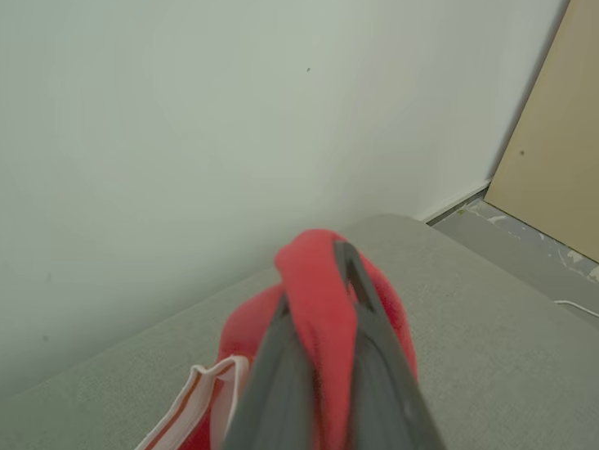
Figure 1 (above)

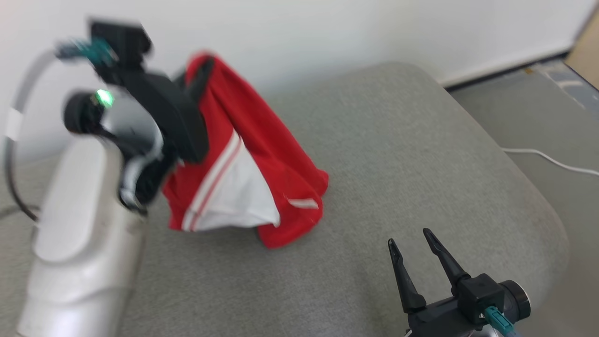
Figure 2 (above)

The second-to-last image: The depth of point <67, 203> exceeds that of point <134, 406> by 11.9 centimetres.
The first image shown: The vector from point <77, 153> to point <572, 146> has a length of 128.7 centimetres.
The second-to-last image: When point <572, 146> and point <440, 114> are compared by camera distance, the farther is point <572, 146>.
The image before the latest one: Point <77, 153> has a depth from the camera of 45.1 centimetres.
